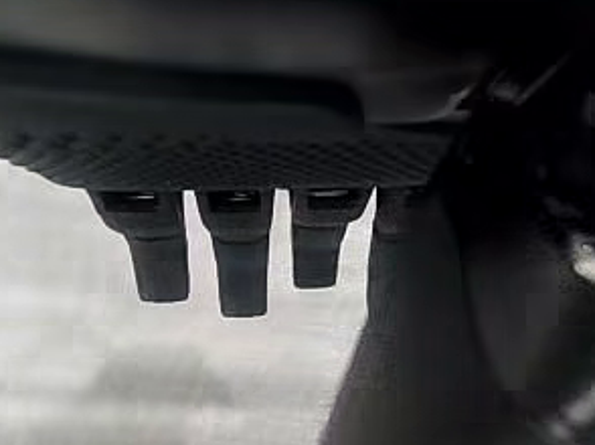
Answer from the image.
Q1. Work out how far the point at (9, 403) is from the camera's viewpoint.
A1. Roughly 22.2 in from the viewpoint.

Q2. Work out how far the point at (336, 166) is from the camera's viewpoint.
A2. Roughly 3.3 in from the viewpoint.

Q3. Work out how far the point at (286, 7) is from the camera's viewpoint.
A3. Roughly 2.2 in from the viewpoint.

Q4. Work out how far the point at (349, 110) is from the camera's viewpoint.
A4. Roughly 2.7 in from the viewpoint.

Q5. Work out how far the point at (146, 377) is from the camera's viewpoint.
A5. Roughly 23.3 in from the viewpoint.

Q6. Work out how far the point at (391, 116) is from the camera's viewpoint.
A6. Roughly 2.7 in from the viewpoint.

